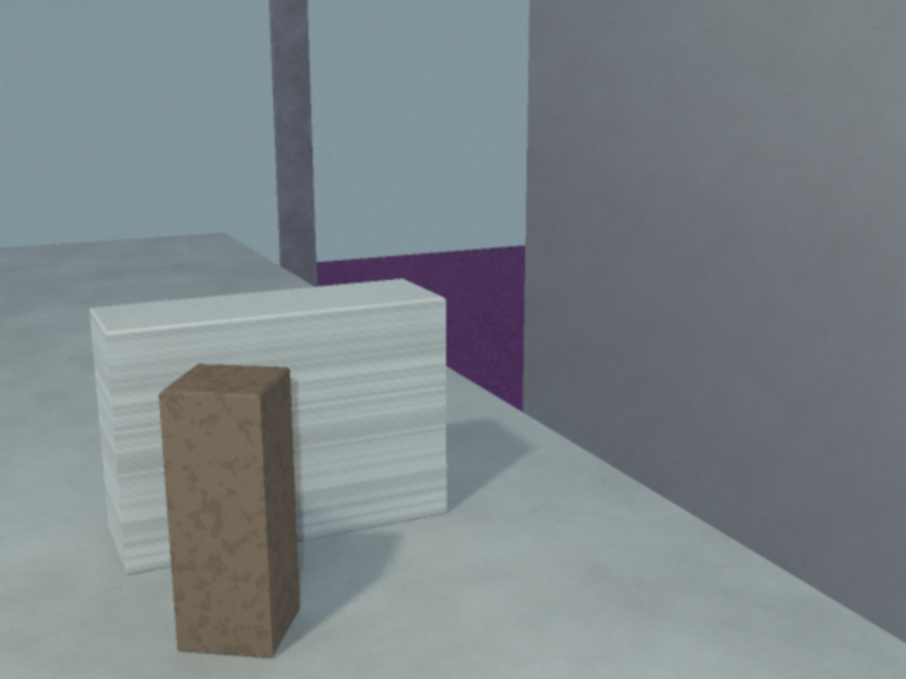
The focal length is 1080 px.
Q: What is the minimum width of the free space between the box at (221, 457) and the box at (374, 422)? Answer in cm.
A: 3 cm
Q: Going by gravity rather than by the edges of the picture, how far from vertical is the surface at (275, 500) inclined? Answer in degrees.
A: 0 degrees
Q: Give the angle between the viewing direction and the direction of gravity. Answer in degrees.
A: 75 degrees
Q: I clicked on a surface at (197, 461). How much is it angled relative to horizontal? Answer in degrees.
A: 90 degrees
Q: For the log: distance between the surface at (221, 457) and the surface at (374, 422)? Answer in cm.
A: 10 cm
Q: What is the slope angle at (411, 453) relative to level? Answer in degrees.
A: 90 degrees
